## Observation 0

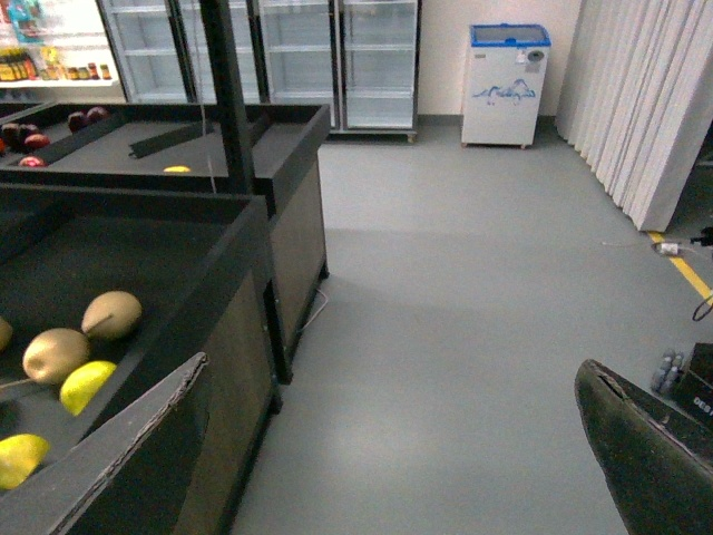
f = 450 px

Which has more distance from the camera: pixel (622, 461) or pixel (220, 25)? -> pixel (220, 25)
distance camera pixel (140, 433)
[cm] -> 7.3
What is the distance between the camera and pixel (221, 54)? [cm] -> 92.7
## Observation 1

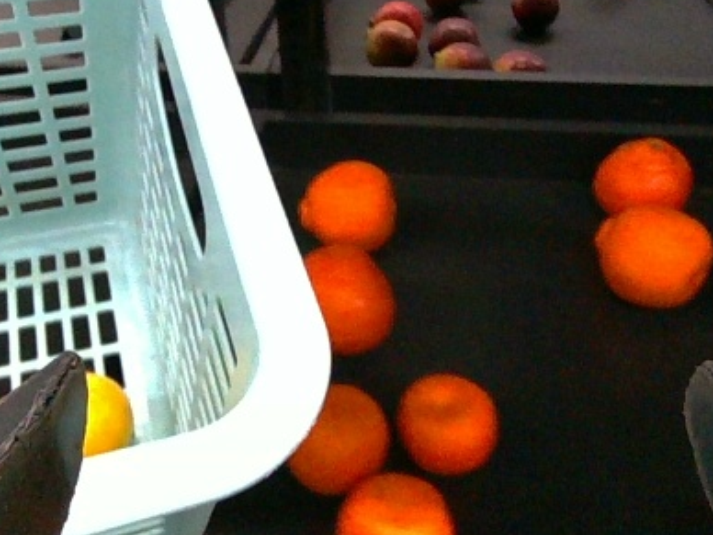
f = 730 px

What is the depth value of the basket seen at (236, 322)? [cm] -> 20.1
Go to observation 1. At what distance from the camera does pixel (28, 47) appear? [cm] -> 33.3
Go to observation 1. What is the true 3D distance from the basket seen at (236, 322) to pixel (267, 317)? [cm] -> 2.2
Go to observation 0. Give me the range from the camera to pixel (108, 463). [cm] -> 6.6
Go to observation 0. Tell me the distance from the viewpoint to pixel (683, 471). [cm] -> 7.0
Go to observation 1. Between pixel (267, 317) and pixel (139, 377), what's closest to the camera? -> pixel (267, 317)
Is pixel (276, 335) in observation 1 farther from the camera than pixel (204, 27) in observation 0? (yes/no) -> No.
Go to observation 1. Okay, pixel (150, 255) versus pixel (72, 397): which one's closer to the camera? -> pixel (72, 397)
